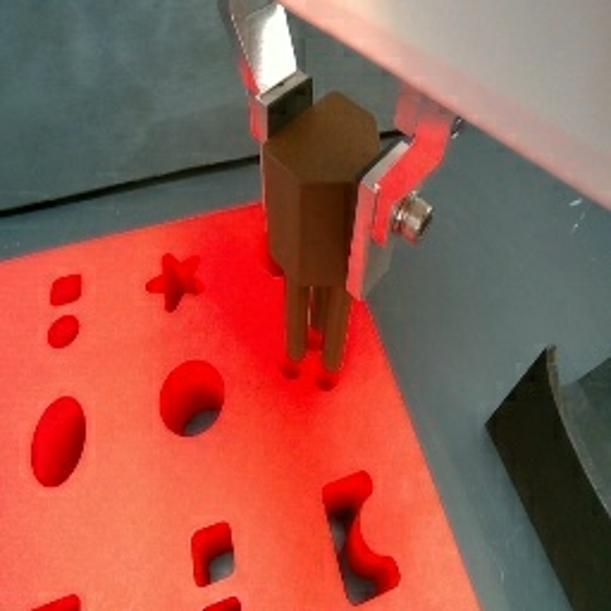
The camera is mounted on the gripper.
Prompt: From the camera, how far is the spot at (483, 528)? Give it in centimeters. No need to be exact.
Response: 23 cm.

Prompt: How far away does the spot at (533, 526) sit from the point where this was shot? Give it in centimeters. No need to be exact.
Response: 23 cm.

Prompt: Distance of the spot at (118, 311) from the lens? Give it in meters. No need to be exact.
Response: 0.23 m.

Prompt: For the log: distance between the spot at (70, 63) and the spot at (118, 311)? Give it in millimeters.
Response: 206 mm.

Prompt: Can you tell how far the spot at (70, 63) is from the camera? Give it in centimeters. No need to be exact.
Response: 32 cm.

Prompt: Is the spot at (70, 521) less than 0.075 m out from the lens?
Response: No.

